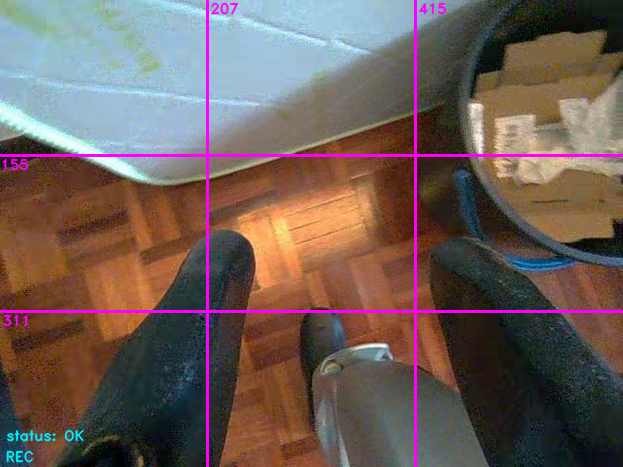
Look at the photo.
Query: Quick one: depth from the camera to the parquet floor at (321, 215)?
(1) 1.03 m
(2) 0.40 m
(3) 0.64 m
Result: 3
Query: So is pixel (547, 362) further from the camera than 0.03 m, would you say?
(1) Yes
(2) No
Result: 1
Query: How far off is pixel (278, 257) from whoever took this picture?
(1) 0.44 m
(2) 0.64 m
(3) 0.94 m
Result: 2
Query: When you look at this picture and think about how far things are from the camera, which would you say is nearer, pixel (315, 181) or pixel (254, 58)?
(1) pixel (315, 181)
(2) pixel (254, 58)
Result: 2
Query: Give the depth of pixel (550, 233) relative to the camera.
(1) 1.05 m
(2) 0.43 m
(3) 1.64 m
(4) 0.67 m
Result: 2
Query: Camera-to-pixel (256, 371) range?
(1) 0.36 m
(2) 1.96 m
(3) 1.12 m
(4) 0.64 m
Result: 4
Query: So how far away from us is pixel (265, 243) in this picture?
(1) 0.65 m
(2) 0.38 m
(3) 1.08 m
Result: 1
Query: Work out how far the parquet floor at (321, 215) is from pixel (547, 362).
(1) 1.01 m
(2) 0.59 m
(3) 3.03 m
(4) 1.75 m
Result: 2
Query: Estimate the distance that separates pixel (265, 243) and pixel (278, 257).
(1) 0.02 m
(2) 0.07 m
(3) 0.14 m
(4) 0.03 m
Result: 4
